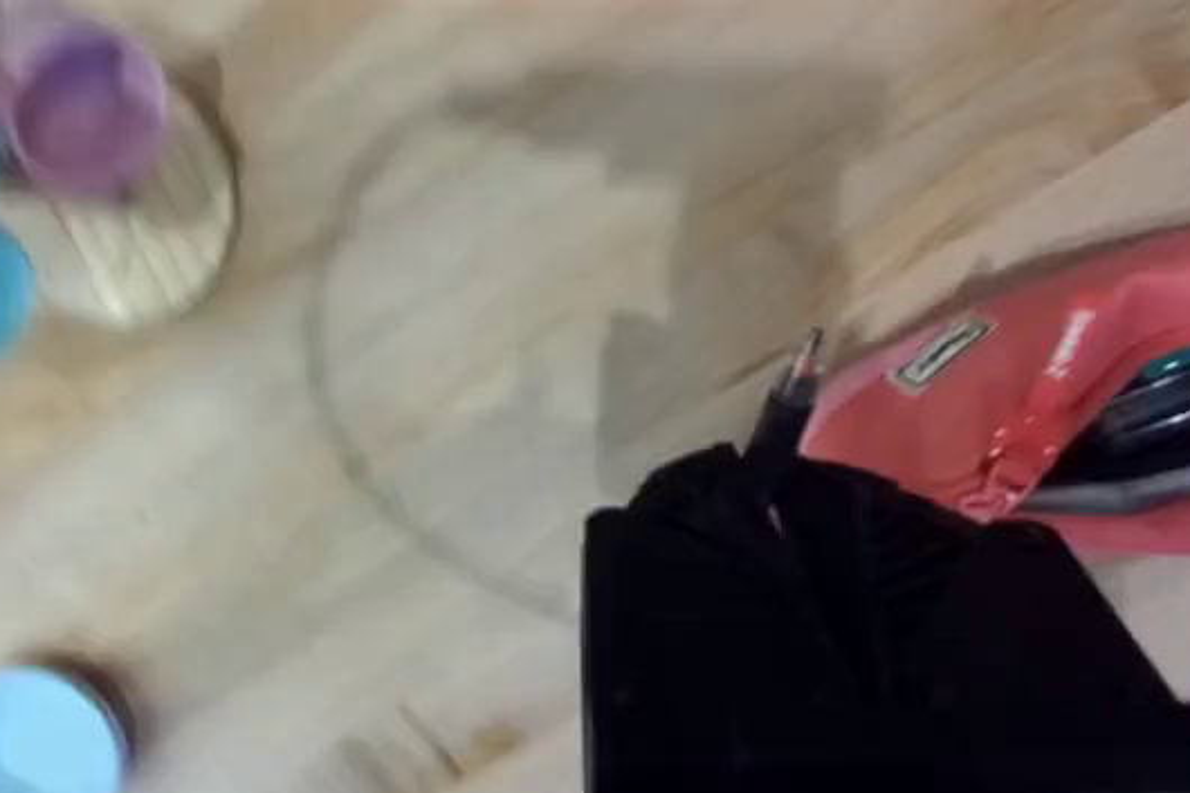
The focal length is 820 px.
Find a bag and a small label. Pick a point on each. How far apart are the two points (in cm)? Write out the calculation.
Bag: at (962, 412), depth ≈ 26.2 cm
Small label: at (966, 333), depth ≈ 29.2 cm
Offset across the image ≈ 3.2 cm
Depth offset = 29.2 − 26.2 = 3.0 cm
Total distance = √(offset across the image² + depth offset²) = √(3.2² + 3.0²) = 4.4 cm
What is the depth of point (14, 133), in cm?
25.3
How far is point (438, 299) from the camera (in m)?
0.343
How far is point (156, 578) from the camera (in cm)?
37.2
